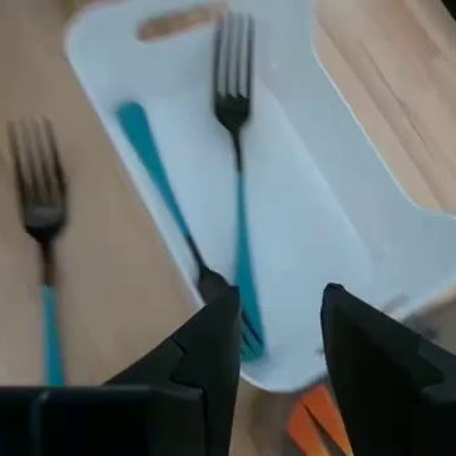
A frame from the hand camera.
Question: Which direction, left or right, aligns the end effector with the teal handle at [53, 362]?
Answer: left

Question: sideways + vertical offset from gripper axis to the black fork at [31, 134]
Answer: left by 14.4 cm, up by 2.2 cm

Question: how far forward along the approach axis is the black fork at [31, 134] relative to the finger tips
Answer: around 16.0 cm

Question: How far ahead, along the approach direction, is the teal handle at [53, 362] from the gripper fingers?
Answer: around 8.3 cm

